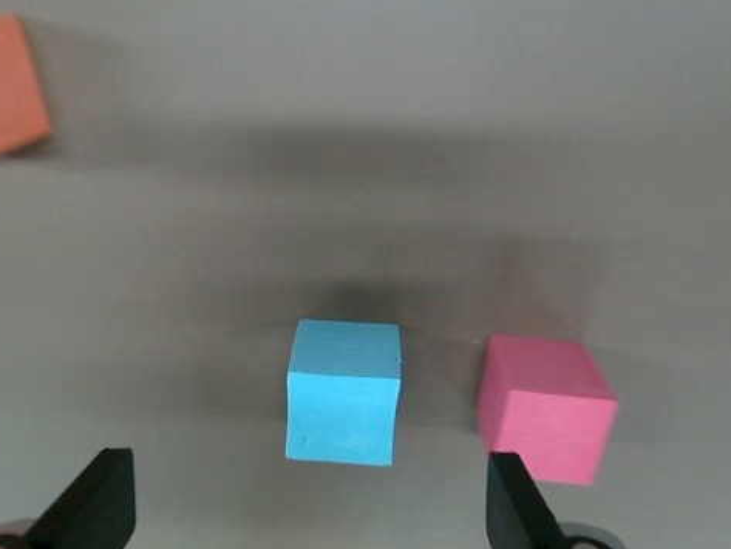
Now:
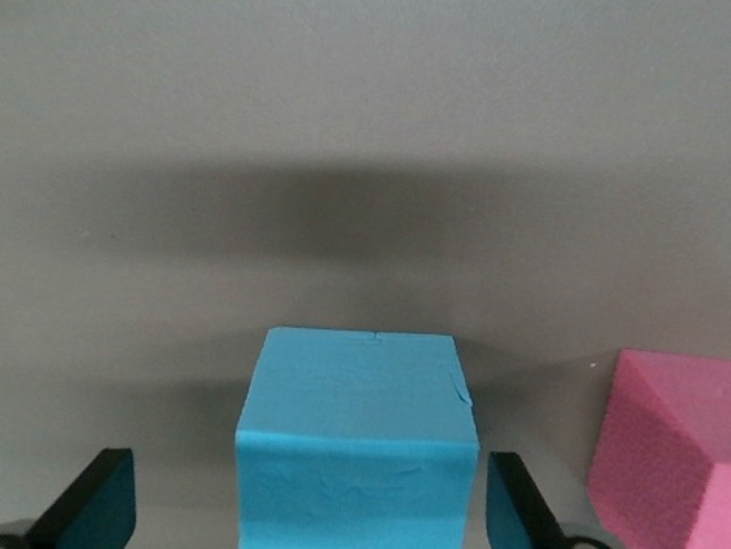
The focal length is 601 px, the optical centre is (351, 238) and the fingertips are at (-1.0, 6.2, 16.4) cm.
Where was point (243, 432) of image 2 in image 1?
[291, 372]
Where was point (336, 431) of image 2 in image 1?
[335, 373]
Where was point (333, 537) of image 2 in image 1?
[333, 423]
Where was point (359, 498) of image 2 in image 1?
[345, 405]
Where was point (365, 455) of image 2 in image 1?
[349, 384]
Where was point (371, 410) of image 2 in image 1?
[352, 363]
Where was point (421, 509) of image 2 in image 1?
[374, 410]
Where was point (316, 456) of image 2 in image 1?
[325, 385]
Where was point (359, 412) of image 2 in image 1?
[346, 363]
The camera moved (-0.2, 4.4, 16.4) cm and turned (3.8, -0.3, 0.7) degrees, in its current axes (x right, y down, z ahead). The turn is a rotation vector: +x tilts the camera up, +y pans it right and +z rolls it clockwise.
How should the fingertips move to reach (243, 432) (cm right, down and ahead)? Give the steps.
In image 1: (291, 372)
Lens distortion: small
Corrected for the turn = (291, 372) rotated by (-3.8, 0.3, -0.7) degrees = (295, 415)
Disparity in x = 295 - 243 = 52 px
Pixels from centre = 295 - 351 = -56 px
Depth = (focal length * move right - pixels from centre * move ahead) / disparity = (601 * (-0.2) - (-56) * 16.4) / 52 = (-120.2 - (-918.4)) / 52 = 798.2 / 52 = 15.4 cm
Right of the camera = (x - centre x) * depth / focal length = (243 - 351) * 15.4 / 601 = -2.8 cm
Down from the camera = (y - centre y) * depth / focal length = (432 - 238) * 15.4 / 601 = 5.0 cm
Offset = (right, down, depth) - fingertips = (-2.8, 5.0, 15.4) - (-1.0, 6.2, 16.4) = (-1.8, -1.2, -1.0) cm
Between the fingers? maybe
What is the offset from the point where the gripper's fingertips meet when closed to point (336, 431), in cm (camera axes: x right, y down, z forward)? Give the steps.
In image 1: (335, 373)
Lens distortion: small, but there's too little parallax to triangulate reliably
Depth by eye: about 15.0 cm
Right of the camera = (x - centre x) * depth / focal length = (336 - 351) * 15.0 / 601 = -0.4 cm
Down from the camera = (y - centre y) * depth / focal length = (431 - 238) * 15.0 / 601 = 4.8 cm
Offset = (right, down, depth) - fingertips = (-0.4, 4.8, 15.0) - (-1.0, 6.2, 16.4) = (0.6, -1.4, -1.4) cm
Between the fingers? maybe
